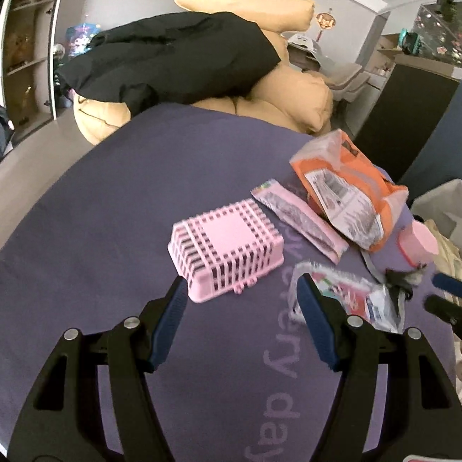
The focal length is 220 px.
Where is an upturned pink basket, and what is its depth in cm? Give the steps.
Location: (226, 245)
Edge pixels: (176, 269), (279, 233)
Size in pixels = √((279 − 176)² + (269 − 233)²) = 109 px
True size ≈ 8.1 cm
Depth = focal length × true size ÷ size in pixels = 220 × 8.1 ÷ 109 = 16.3 cm
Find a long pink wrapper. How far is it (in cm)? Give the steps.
Location: (297, 217)
Edge pixels: (293, 228), (310, 207)
Size in pixels = √((310 − 293)² + (228 − 207)²) = 27 px
True size ≈ 2.8 cm
Depth = focal length × true size ÷ size in pixels = 220 × 2.8 ÷ 27 = 22.8 cm
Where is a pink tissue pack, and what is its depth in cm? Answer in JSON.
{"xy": [347, 297], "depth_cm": 17.1}
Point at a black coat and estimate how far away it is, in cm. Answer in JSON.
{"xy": [172, 68], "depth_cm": 37.3}
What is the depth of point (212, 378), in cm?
11.6
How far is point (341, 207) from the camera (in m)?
0.221
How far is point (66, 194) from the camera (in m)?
0.182
